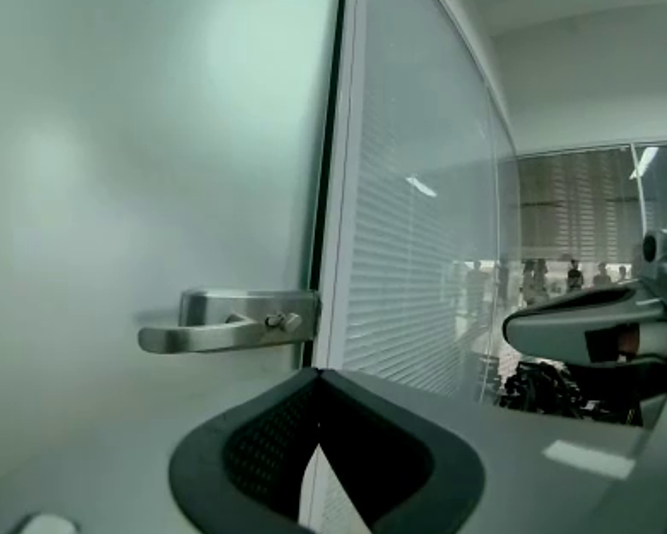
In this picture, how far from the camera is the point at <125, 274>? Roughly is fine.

The point at <125, 274> is at a depth of 20 cm.

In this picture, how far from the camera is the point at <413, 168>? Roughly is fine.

The point at <413, 168> is at a depth of 55 cm.

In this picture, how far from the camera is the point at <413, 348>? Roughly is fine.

The point at <413, 348> is at a depth of 58 cm.

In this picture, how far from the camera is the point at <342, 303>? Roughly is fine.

The point at <342, 303> is at a depth of 38 cm.

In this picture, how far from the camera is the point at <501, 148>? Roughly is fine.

The point at <501, 148> is at a depth of 143 cm.

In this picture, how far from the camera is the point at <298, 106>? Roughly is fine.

The point at <298, 106> is at a depth of 33 cm.

